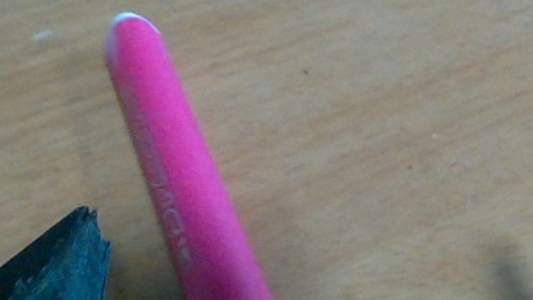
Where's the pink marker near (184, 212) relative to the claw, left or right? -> left
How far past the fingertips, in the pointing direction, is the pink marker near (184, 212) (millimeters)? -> 18 mm
